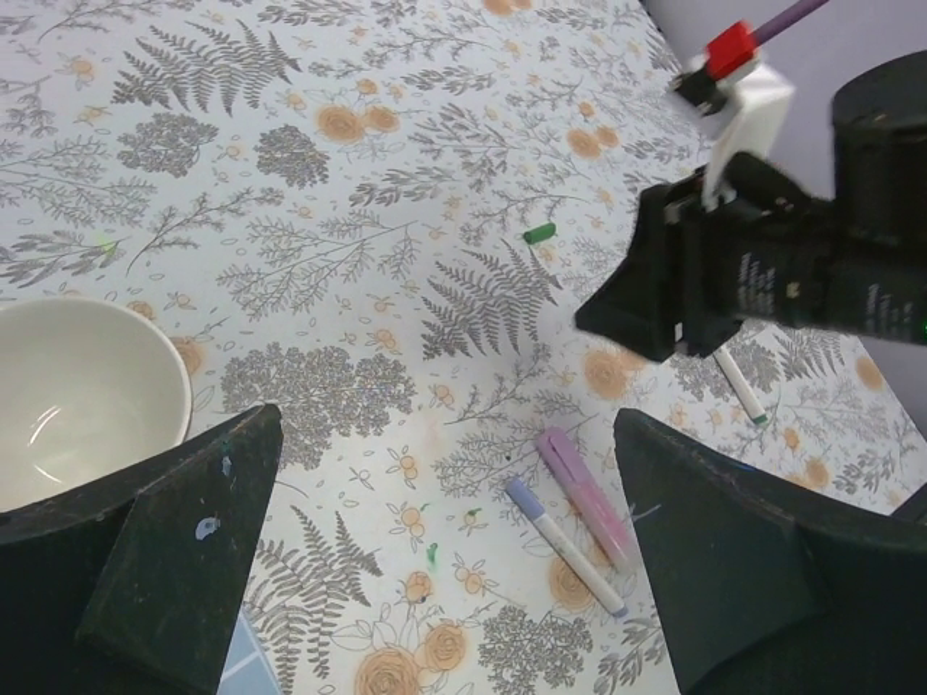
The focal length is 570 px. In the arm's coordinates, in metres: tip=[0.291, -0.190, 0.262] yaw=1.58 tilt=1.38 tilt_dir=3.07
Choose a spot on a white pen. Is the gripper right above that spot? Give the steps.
White pen: at (516, 488)
Spot straight below the gripper: (298, 549)
Error right in the image ≈ 0.146 m
Error up in the image ≈ 0.050 m
Image right, in the arm's axes = (cos(yaw), sin(yaw)) = (cos(1.58), sin(1.58)) = (-0.009, 1.000)
Image up, in the arm's axes = (-sin(yaw), cos(yaw)) = (-1.000, -0.009)
Move = error right * image right + error up * image up = 0.146 * (-0.009, 1.000) + 0.050 * (-1.000, -0.009) = (-0.051, 0.146) m
Goal = tip + move = (0.291, -0.190) + (-0.051, 0.146) = (0.240, -0.044) m
Distance to move = sqrt((-0.051)^2 + 0.146^2) = 0.155 m
Lined up (within 0.02 m)? 0.155 >= 0.02, so no
